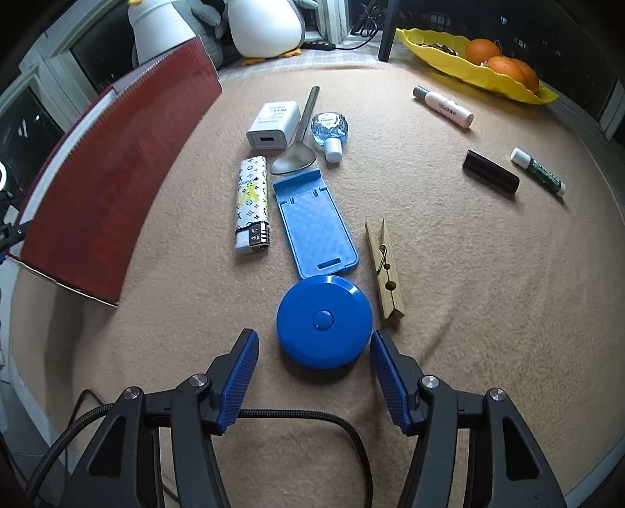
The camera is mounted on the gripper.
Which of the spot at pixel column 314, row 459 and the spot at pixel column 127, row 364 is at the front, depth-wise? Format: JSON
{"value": "spot at pixel column 314, row 459"}
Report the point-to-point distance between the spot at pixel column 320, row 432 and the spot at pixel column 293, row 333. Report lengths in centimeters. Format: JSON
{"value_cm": 5.9}
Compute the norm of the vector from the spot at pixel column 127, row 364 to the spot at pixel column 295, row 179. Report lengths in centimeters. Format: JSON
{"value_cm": 19.2}
